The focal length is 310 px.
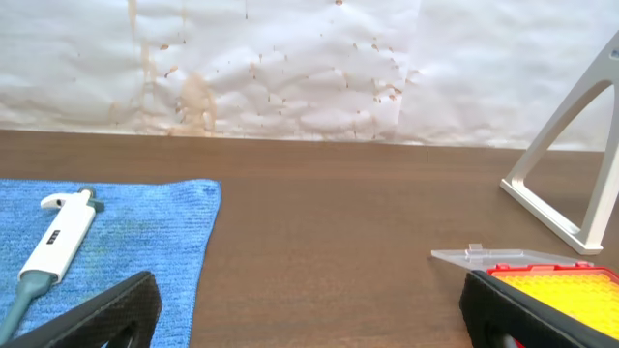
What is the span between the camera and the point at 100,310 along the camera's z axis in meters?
0.076

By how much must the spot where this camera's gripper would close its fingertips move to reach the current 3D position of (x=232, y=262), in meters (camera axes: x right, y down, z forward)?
(-0.074, 0.056, 0.233)

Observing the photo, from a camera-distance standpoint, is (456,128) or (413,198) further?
(456,128)

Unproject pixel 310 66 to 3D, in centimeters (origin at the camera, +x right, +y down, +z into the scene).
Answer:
(1.5, -19.5, 56.2)

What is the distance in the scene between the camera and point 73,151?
0.504 metres

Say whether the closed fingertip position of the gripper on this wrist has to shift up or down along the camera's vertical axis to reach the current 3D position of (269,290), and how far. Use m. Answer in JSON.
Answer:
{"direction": "down", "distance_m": 0.075}

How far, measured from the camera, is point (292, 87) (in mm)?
575

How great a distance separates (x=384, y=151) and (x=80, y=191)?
489 millimetres

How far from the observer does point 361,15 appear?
53.4cm

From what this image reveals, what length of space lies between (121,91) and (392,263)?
1.709ft

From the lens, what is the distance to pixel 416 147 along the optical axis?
63.7 cm

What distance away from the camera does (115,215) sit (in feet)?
1.219

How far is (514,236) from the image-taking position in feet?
1.331

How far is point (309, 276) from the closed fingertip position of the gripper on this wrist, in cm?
23.4

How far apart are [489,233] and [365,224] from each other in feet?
0.542

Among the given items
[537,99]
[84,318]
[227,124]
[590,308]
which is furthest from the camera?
[537,99]

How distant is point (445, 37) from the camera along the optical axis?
565 millimetres

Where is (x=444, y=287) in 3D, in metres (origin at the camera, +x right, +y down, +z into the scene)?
(0.147, 0.116, 0.323)

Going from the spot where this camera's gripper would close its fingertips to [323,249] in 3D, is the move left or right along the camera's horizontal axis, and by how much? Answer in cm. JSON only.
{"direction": "right", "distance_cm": 2.4}

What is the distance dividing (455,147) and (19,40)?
80.0 cm

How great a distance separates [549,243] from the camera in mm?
399

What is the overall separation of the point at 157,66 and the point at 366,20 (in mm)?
367

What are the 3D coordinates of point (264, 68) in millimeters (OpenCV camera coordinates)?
(-67, -190, 555)

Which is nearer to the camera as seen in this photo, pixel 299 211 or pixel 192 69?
pixel 299 211

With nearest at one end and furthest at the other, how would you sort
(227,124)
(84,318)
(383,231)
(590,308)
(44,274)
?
(84,318) → (590,308) → (44,274) → (383,231) → (227,124)

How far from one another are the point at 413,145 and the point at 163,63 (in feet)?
1.628
